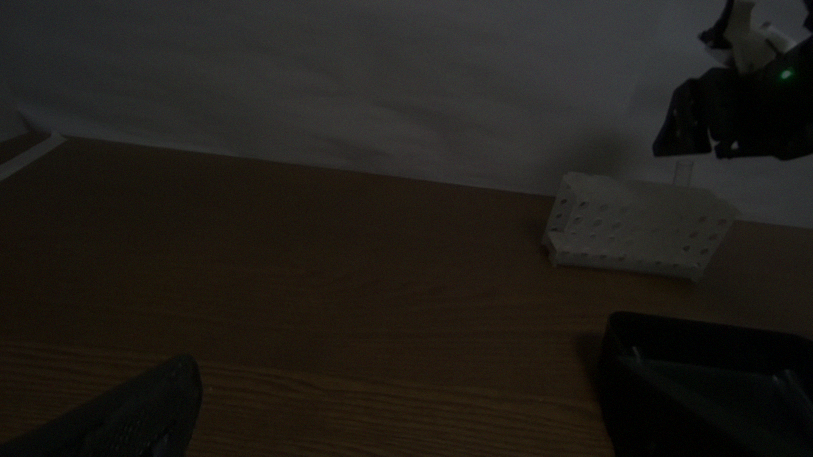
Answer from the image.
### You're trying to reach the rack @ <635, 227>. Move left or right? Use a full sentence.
To bring the tool in line with the rack @ <635, 227>, nudge it right.

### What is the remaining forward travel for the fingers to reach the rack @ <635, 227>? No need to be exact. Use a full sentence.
Counting only the direction the gripper points, the rack @ <635, 227> is ahead of the jaw tips by 0.35 metres.

